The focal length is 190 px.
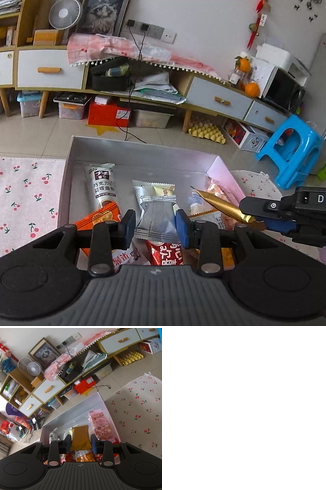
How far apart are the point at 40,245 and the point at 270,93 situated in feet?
4.438

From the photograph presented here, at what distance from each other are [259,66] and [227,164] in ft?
2.404

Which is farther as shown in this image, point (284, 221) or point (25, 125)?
point (25, 125)

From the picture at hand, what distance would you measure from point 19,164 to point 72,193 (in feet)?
0.352

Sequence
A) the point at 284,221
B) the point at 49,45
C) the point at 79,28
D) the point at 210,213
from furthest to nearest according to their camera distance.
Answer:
the point at 79,28 > the point at 49,45 > the point at 210,213 > the point at 284,221

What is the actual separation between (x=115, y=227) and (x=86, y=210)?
0.391 ft

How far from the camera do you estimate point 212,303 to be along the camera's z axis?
42 mm

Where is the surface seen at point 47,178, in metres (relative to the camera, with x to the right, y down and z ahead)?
(-0.156, 0.020, 0.218)

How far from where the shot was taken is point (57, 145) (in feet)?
2.442

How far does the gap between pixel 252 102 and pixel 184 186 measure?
3.517ft

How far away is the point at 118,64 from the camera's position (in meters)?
0.761

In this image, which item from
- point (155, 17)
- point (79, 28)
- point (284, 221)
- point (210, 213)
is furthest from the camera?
point (155, 17)

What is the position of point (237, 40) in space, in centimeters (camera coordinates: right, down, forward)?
(53.3, -87.0, 103.8)

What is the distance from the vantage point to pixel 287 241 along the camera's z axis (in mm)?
269

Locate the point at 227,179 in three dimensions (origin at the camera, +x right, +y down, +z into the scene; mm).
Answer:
(108, 28, 301)

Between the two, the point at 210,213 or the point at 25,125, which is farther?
the point at 25,125

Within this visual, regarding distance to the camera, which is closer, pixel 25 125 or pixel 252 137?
pixel 25 125

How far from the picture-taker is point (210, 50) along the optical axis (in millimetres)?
1067

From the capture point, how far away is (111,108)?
0.912 m

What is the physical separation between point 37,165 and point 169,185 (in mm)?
198

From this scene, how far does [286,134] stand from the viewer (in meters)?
1.328

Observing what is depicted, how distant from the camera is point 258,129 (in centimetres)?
128.5

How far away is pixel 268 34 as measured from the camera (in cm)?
101.8
